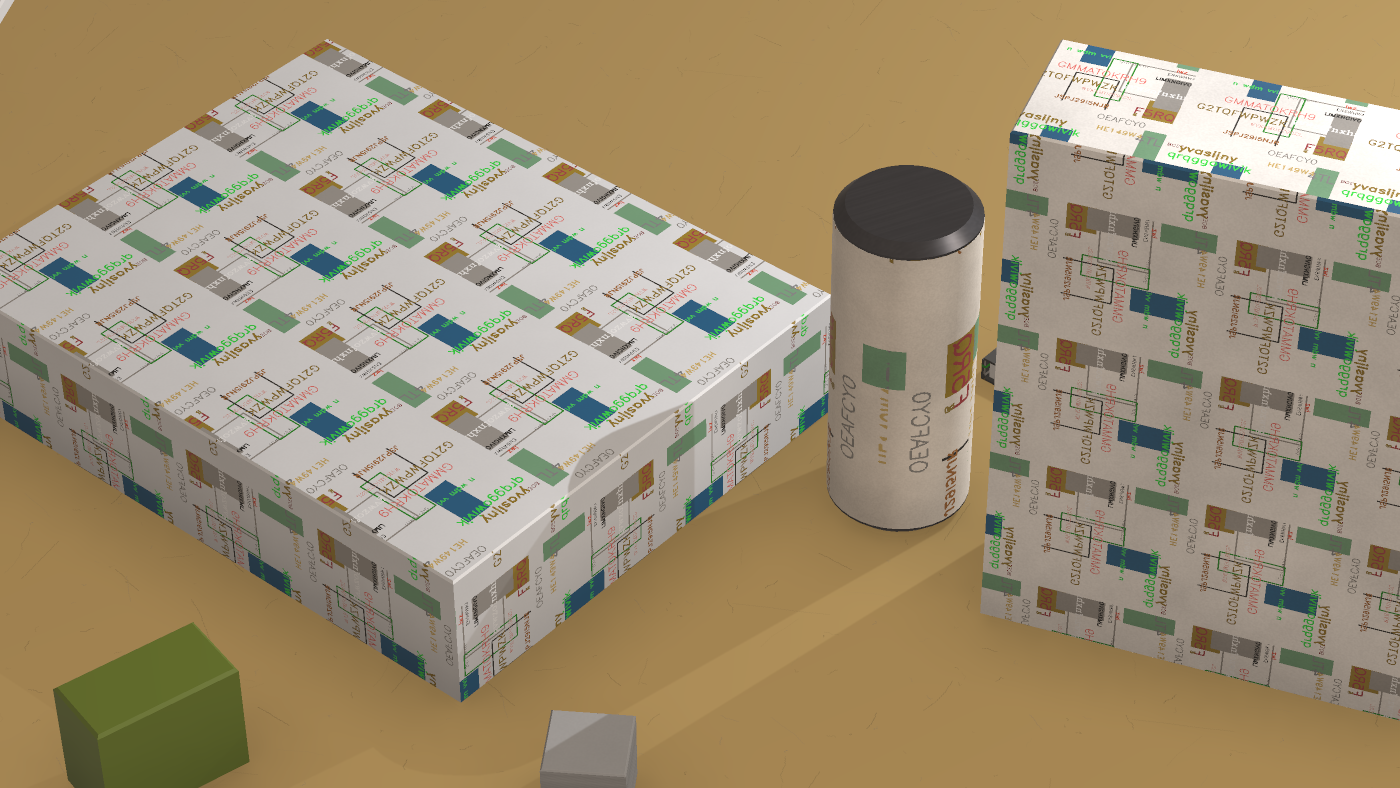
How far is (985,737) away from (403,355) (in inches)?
10.06

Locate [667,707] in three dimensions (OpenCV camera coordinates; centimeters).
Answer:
(-1.1, 10.9, 126.4)

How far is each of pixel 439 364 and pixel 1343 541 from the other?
33.2cm

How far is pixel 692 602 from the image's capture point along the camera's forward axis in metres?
1.305

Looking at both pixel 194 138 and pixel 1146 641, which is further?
pixel 194 138

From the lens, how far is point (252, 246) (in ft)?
4.505

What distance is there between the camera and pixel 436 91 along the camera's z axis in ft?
5.089

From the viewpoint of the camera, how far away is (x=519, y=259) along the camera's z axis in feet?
4.482

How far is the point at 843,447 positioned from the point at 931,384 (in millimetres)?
49

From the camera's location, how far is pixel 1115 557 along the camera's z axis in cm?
125.9

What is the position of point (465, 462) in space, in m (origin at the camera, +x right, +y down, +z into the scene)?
(-0.083, 0.024, 1.277)

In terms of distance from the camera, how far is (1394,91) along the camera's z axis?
1548 millimetres

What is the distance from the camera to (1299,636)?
125.0 cm

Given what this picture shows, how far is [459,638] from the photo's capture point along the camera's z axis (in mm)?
1247

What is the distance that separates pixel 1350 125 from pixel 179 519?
0.453 metres

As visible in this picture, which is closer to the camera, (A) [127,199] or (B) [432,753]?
(B) [432,753]

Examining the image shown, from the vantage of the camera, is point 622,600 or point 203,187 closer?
point 622,600
